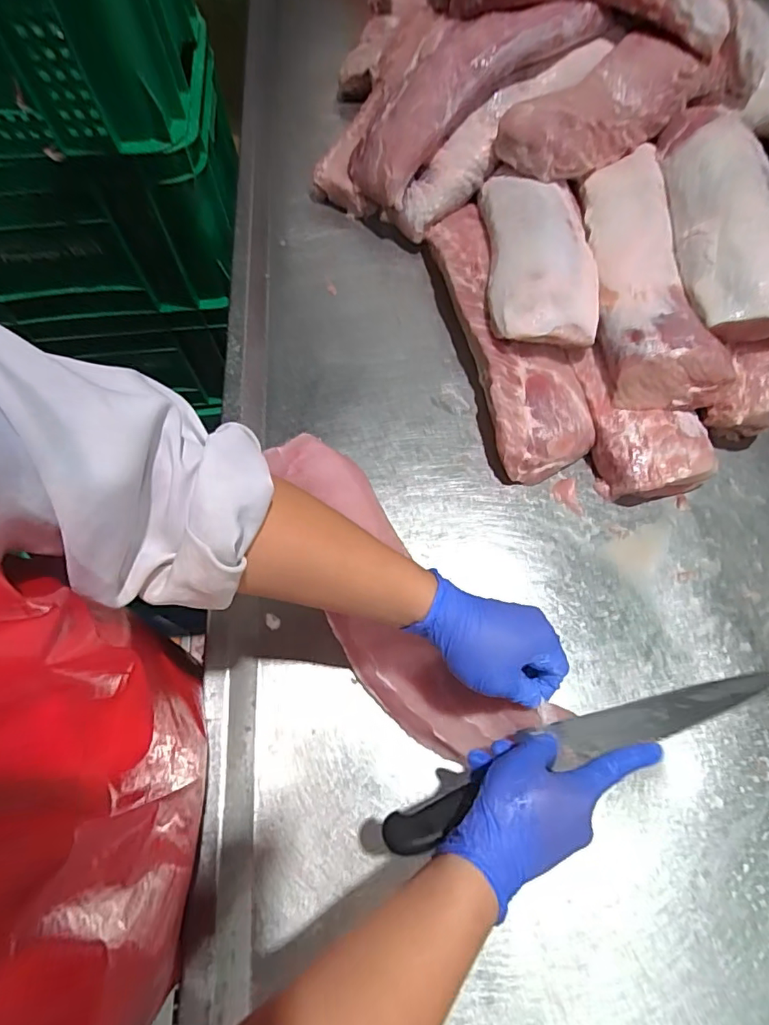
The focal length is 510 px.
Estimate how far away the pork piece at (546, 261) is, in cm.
67.6
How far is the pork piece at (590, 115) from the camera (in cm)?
74.5
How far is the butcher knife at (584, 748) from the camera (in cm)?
41.5
